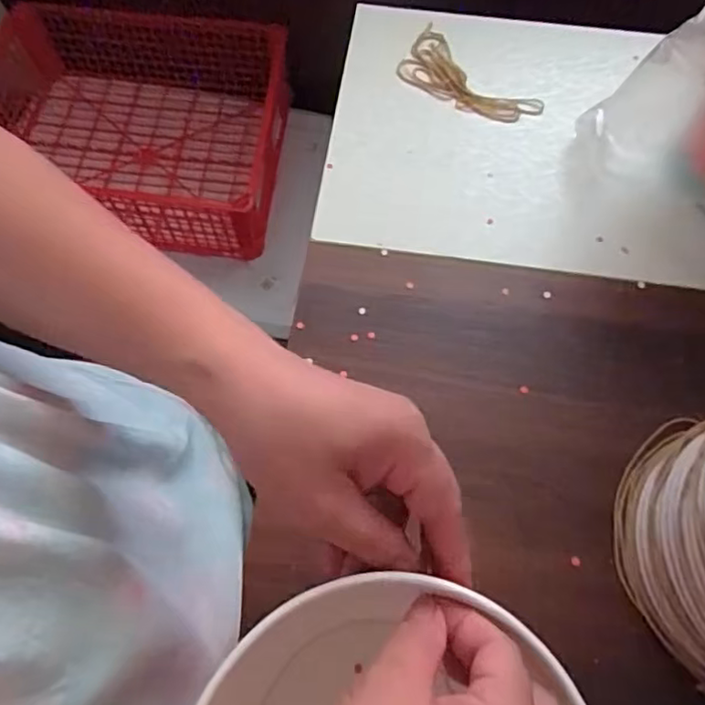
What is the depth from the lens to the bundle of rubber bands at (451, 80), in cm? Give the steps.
Opposite edges: (420, 32), (539, 115)
Real size across the line of sight ~ 13.6 cm
Apparent size = sqrt((539 - 420)**2 + (115 - 32)**2) = 145 px
Focal length ~ 610 px
Depth = focal length * real size / apparent size = 610 * 13.6 / 145 = 57.2 cm
